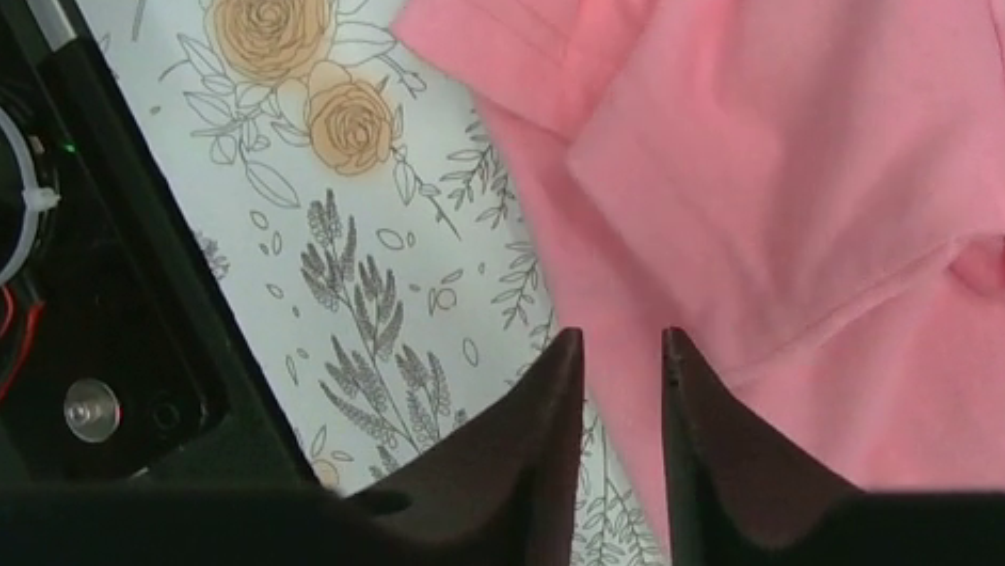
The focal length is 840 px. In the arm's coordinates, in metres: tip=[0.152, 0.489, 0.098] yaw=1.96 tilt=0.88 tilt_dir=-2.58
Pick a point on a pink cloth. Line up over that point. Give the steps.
Pink cloth: at (809, 13)
Where the gripper would land: (677, 310)
Offset right in the picture ≈ 0.033 m
Offset up in the picture ≈ 0.071 m
Picture right, in the arm's axes = (cos(yaw), sin(yaw)) = (cos(1.96), sin(1.96)) = (-0.379, 0.925)
Picture up, in the arm's axes = (-sin(yaw), cos(yaw)) = (-0.925, -0.379)
Move = offset right · picture right + offset up · picture up = 0.033 · (-0.379, 0.925) + 0.071 · (-0.925, -0.379) = (-0.078, 0.004) m
Target = tip + move = (0.152, 0.489) + (-0.078, 0.004) = (0.074, 0.493) m
Distance to move = √((-0.078)² + 0.004²) = 0.078 m
Lined up before the move (within 0.02 m)? 0.078 ≥ 0.02, so no
